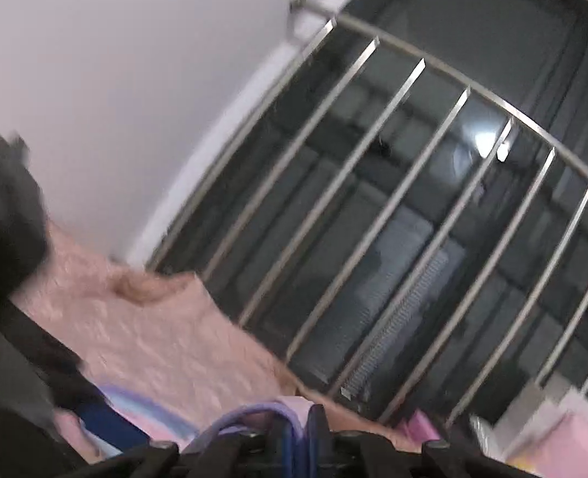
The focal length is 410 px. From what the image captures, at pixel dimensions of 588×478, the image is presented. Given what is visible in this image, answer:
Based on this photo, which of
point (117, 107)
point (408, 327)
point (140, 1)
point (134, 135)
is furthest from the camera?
point (408, 327)

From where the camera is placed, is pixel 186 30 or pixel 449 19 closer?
pixel 186 30

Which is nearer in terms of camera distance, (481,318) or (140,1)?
(140,1)

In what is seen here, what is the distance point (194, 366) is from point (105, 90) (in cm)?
55.2

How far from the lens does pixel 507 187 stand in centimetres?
97.8

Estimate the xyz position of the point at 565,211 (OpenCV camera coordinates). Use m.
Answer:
(0.730, -0.111, 0.929)

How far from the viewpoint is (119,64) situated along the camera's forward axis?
2.259 ft

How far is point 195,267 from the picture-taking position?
1.052 m

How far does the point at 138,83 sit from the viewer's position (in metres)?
0.765

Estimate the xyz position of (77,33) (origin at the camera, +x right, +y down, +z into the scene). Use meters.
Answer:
(-0.356, -0.367, 0.555)

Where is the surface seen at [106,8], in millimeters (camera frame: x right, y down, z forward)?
(-317, -418, 572)

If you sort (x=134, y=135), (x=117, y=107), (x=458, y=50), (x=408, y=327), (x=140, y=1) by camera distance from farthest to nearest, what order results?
(x=458, y=50) > (x=408, y=327) > (x=134, y=135) > (x=117, y=107) > (x=140, y=1)

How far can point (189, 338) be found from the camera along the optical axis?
771 mm

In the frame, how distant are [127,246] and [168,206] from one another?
16.0 cm

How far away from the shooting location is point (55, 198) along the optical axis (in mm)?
733

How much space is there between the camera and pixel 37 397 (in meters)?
0.128

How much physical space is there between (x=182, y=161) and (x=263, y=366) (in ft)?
1.956

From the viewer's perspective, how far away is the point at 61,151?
0.683 m

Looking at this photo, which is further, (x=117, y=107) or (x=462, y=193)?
(x=462, y=193)

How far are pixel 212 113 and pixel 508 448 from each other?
1073 mm

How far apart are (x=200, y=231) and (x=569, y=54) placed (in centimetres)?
132.1

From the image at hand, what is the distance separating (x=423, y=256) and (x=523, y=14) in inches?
39.86

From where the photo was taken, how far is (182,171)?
3.650 feet
